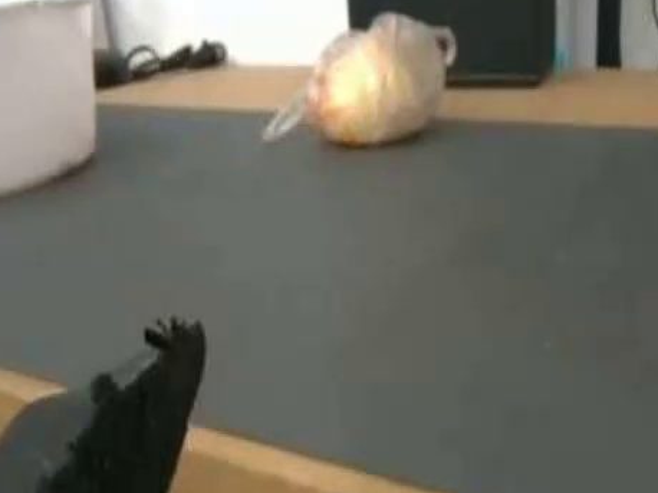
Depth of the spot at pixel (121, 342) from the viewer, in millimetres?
That's 352 mm.

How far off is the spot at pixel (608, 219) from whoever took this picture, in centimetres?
Depth: 39.9 cm.

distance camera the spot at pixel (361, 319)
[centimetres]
It's 33.9 cm away.

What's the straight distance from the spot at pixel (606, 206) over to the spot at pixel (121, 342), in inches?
Just about 10.9 in.

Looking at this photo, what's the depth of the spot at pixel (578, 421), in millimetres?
I'd estimate 248 mm.

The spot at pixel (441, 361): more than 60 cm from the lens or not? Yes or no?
No

